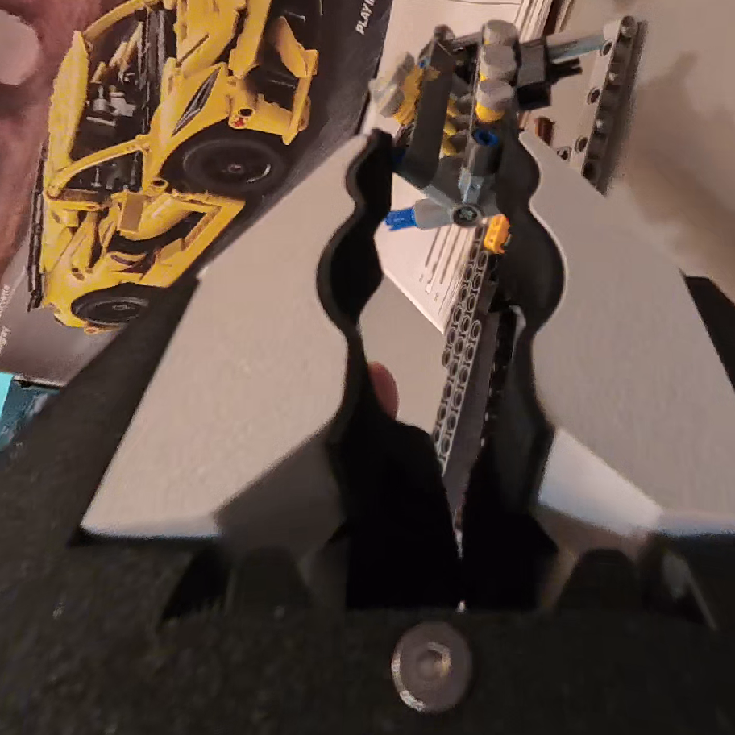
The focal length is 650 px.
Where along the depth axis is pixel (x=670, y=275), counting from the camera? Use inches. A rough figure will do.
It's roughly 4 in from the lens.
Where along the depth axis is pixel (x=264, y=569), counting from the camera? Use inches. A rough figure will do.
It's roughly 3 in from the lens.
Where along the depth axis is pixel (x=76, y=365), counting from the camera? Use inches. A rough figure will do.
It's roughly 18 in from the lens.
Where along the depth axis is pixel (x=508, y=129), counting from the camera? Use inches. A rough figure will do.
It's roughly 5 in from the lens.
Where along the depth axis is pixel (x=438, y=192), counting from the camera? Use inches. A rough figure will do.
It's roughly 5 in from the lens.
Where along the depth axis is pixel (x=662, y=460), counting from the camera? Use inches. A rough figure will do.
It's roughly 3 in from the lens.
